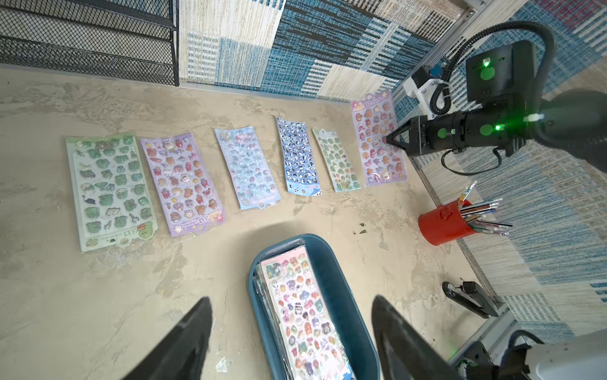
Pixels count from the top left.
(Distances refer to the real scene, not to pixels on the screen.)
Input: Please determine how far apart the spot at pixel <155, 144> and the spot at pixel <364, 229> are.
Output: roughly 0.491 m
Input: please estimate depth for the spot at pixel <364, 229>
Output: It's roughly 0.530 m from the lens.
Input: Am I right that the spot at pixel <142, 207> is closer to the camera than the spot at pixel <155, 144>, or not? (Y/N)
Output: Y.
Input: Is the gap between the camera and the spot at pixel <77, 122> smaller than 0.24 m? (Y/N)
Output: N.
Input: Camera-to-spot at pixel <494, 61> range?
Output: That's 0.286 m.
Input: What depth would a depth sensor at the camera report for the spot at pixel <116, 128>?
Output: I'd say 0.394 m.
Input: Checking: how far is the spot at pixel <472, 137> from my camera right now?
Output: The depth is 0.327 m.
Input: need distance the spot at pixel <116, 128> to the spot at pixel <142, 207>
Output: Approximately 0.159 m.
